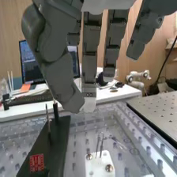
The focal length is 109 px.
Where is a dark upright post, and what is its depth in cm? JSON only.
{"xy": [56, 110], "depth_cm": 28.4}
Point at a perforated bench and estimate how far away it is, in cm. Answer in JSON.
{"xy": [80, 136], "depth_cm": 23.4}
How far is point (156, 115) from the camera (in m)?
0.274
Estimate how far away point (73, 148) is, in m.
0.204
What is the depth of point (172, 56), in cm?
272.1
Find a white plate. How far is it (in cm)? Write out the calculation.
Pixel: (99, 164)
Endpoints: (85, 164), (112, 163)
Apparent span = √((112 - 85)² + (164 - 163)²) = 27 px
Physical span ≈ 3.9 cm
Distance = focal length · physical span / apparent span = 109 · 3.9 / 27 = 15.7 cm
